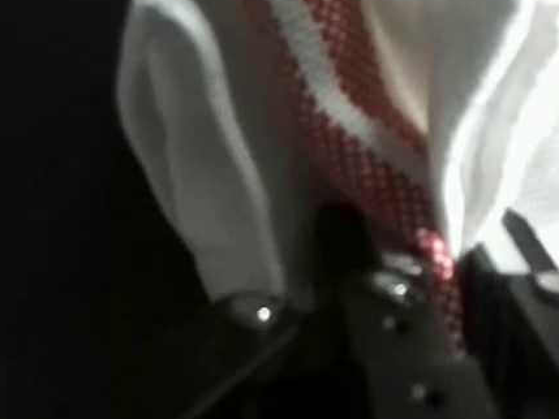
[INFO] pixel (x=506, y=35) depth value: 13.3 centimetres.
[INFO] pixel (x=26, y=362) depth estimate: 18.1 centimetres.
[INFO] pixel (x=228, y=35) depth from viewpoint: 15.5 centimetres.
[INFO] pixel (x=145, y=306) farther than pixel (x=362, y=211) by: 2.5 centimetres.
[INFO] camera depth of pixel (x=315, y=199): 16.1 centimetres.
